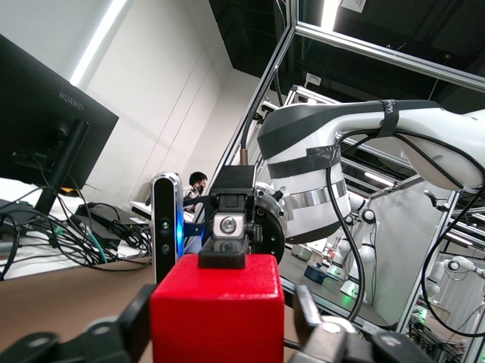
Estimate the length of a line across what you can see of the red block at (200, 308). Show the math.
Actual span ≈ 5.3 cm
Edges: (150, 308), (283, 308)
Span in pixels = 283 - 150 = 133 px
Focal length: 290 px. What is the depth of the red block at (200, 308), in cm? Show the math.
Distance = focal length * actual span / span in pixels = 290 * 5.3 / 133 = 11.6 cm
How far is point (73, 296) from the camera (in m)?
0.59
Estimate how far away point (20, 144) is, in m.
0.79
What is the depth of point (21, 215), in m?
0.72
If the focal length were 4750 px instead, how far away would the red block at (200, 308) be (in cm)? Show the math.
Distance = focal length * actual span / span in pixels = 4750 * 5.3 / 133 = 189.3 cm
